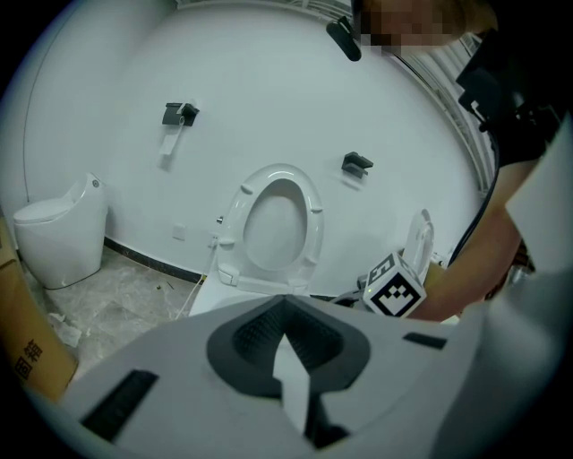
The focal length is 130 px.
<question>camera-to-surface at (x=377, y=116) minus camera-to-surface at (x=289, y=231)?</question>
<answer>The surface at (x=377, y=116) is 9.1 inches farther back.</answer>
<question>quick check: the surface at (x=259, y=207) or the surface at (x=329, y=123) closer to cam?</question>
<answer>That's the surface at (x=259, y=207).</answer>
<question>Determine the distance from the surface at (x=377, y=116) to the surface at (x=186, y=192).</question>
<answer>Estimated: 57.2 inches.</answer>
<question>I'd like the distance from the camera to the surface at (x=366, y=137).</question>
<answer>It's roughly 30.3 inches from the lens.</answer>
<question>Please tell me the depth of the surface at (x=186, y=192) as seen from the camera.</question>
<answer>Maybe 27.1 inches.</answer>
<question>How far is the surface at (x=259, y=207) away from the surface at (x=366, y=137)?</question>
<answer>That's roughly 36.6 inches.</answer>
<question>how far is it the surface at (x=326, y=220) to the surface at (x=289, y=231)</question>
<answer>It comes to 17.3 inches.</answer>
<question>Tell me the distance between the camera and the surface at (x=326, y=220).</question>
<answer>Around 33.9 inches.</answer>
